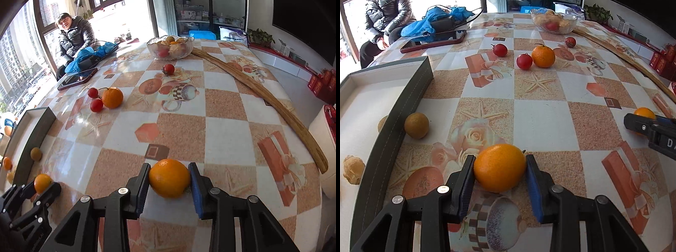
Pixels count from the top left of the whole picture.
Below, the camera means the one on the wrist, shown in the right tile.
Taking depth into account, what's the distance between the orange at (500, 167) and the tray at (376, 151)? Use millimetres.
Estimated: 102 mm.
How wide does the hand have to open to take the orange at (500, 167)? Use millimetres.
36 mm or so.
